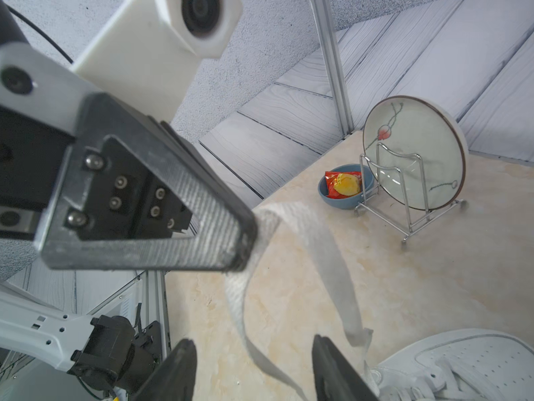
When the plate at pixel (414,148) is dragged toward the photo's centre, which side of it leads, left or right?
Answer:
Left.
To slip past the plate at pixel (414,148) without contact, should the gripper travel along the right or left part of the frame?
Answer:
Left.
